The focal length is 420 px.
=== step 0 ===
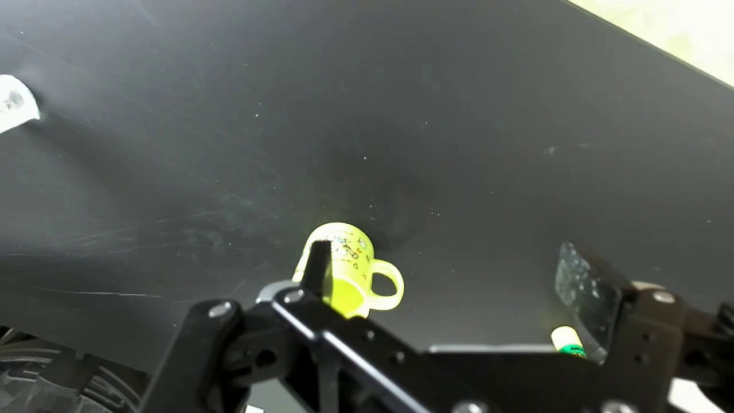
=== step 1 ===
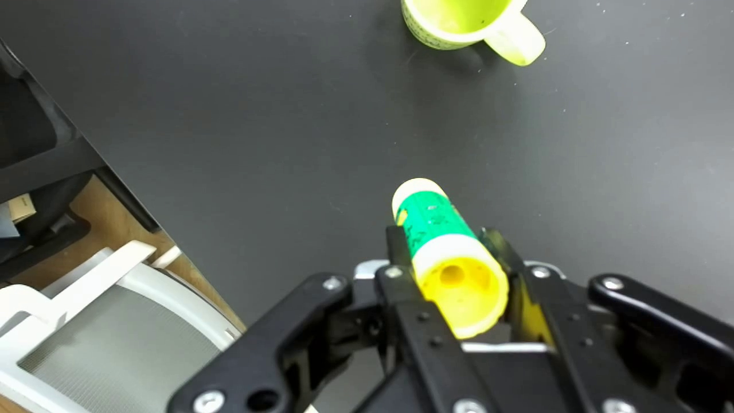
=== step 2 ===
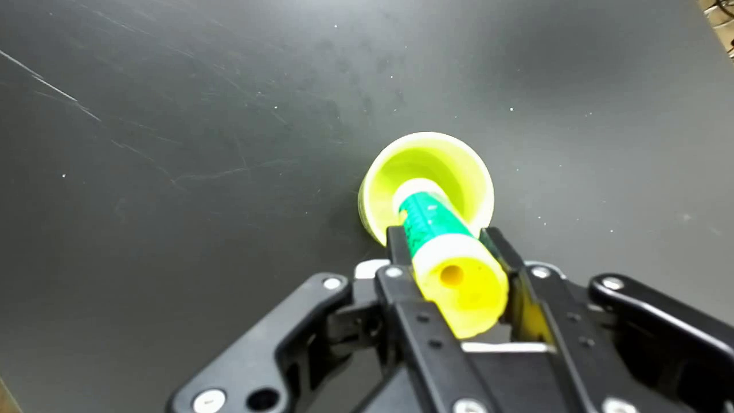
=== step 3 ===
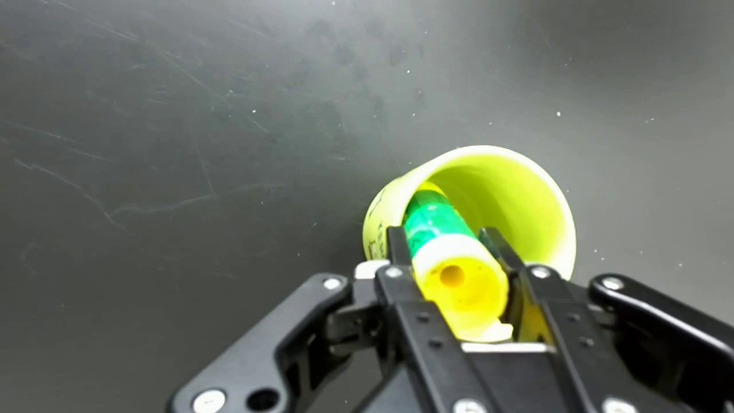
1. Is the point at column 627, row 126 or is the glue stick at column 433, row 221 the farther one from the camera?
The point at column 627, row 126 is the farther one.
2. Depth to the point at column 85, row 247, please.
It's roughly 0.246 m from the lens.
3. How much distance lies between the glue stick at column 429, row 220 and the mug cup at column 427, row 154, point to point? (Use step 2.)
Around 0.147 m.
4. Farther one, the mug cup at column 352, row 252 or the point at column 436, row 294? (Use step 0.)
The point at column 436, row 294, by depth.
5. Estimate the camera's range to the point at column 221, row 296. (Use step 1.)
About 0.462 m.
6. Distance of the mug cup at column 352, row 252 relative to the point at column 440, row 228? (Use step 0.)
Straight line: 0.112 m.
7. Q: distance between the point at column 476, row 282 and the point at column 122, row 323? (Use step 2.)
approx 0.325 m
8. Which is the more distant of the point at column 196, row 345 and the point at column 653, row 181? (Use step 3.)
The point at column 653, row 181, it's more distant.
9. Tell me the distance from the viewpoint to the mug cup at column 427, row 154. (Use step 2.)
It's roughly 0.304 m from the lens.
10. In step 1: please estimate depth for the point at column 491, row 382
About 0.086 m from the camera.
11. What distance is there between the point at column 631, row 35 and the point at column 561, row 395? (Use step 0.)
Roughly 0.401 m.
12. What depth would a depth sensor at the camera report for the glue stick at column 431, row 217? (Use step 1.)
It's 0.162 m away.
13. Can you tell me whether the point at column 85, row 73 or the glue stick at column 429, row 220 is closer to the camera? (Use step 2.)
The glue stick at column 429, row 220, by the look of it.
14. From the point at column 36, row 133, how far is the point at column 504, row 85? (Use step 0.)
It comes to 0.505 m.
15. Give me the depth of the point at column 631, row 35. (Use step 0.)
Looks like 0.376 m.
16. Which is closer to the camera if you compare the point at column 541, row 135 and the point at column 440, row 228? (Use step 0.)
Should be the point at column 541, row 135.
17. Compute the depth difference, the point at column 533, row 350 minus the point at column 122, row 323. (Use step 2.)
Depth difference is -0.252 m.
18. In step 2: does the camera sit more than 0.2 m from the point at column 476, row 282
no
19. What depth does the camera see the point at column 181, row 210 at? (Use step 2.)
That's 0.352 m.
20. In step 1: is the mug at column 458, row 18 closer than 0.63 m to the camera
yes
